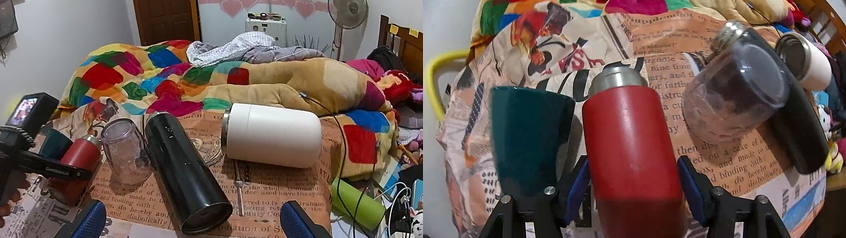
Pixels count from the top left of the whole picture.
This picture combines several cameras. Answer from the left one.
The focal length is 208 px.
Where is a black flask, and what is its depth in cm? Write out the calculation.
Position in the image: (188, 174)
Edge pixels: (163, 184), (203, 159)
Apparent span = sqrt((203 - 163)^2 + (184 - 159)^2) = 47 px
Actual span ≈ 5.8 cm
Depth = focal length * actual span / apparent span = 208 * 5.8 / 47 = 25.7 cm
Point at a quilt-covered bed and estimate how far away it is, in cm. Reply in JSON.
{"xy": [198, 80], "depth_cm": 75.4}
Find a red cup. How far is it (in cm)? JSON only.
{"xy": [78, 158], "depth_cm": 30.4}
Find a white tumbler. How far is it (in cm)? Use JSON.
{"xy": [271, 136], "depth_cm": 25.3}
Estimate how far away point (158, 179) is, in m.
0.32
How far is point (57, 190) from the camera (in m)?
0.27
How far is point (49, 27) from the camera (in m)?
1.19
